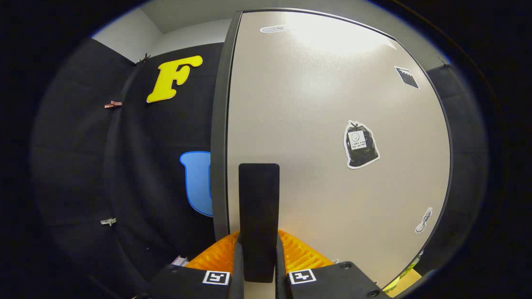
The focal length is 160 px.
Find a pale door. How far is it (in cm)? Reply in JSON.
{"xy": [332, 144], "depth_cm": 14.0}
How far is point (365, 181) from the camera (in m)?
0.140
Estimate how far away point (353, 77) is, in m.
0.137
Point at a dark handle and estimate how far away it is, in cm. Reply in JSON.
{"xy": [259, 215], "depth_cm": 11.1}
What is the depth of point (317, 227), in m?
0.146
